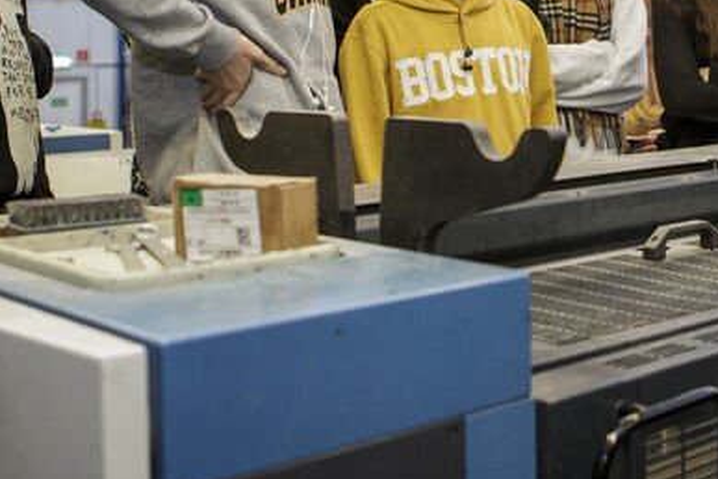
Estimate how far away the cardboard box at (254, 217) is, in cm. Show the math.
Endpoints: (173, 219), (317, 213)
Physical size ≈ 9.9 cm
Size in the image = √((317 − 173)² + (219 − 213)²) = 144 px
Focal length ≈ 1170 px
Depth = focal length × physical size ÷ size in the image = 1170 × 9.9 ÷ 144 = 80.4 cm
